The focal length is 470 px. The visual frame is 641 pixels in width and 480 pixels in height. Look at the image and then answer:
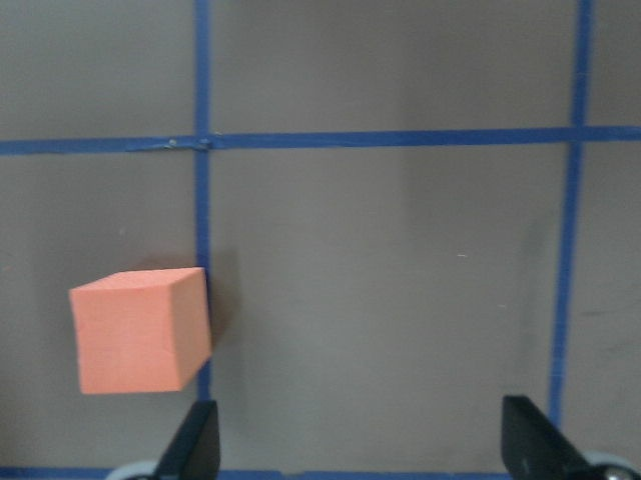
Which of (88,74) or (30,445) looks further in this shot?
(30,445)

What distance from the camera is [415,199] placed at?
0.999 feet

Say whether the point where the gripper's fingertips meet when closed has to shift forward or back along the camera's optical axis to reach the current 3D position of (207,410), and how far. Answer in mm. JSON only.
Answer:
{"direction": "back", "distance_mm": 24}

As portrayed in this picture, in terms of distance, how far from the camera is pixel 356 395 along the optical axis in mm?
321

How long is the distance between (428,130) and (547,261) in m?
0.12

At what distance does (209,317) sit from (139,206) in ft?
0.29

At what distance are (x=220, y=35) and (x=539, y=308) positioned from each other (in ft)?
0.90

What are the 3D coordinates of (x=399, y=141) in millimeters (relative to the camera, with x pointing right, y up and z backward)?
(50, 65, -301)

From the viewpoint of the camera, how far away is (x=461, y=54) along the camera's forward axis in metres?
0.29

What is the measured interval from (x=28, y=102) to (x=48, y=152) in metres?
0.04

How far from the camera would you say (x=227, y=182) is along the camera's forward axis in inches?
12.17

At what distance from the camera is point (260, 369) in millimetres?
323

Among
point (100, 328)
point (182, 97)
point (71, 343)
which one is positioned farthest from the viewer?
point (71, 343)

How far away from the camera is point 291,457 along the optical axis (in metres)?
0.33

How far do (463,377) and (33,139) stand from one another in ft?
1.09

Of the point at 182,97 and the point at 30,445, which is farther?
the point at 30,445

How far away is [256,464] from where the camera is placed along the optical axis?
33.0 cm

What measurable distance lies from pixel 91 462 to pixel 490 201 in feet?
1.10

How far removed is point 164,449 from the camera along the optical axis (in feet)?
1.09

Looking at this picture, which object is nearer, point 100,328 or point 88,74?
point 100,328

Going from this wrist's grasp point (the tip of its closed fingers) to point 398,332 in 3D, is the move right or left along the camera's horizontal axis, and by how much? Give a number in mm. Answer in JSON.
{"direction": "right", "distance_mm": 39}

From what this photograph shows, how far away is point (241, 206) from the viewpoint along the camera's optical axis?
310 mm

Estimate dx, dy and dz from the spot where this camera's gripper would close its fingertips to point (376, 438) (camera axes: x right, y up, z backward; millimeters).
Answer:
(26, -80, -164)

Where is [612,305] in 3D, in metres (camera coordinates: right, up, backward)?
(0.192, -0.042, -0.306)

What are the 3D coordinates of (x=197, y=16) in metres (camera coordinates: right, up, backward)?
(-0.080, 0.145, -0.298)

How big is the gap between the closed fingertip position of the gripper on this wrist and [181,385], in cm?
14.2

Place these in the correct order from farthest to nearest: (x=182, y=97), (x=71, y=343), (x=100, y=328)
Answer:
(x=71, y=343) → (x=182, y=97) → (x=100, y=328)
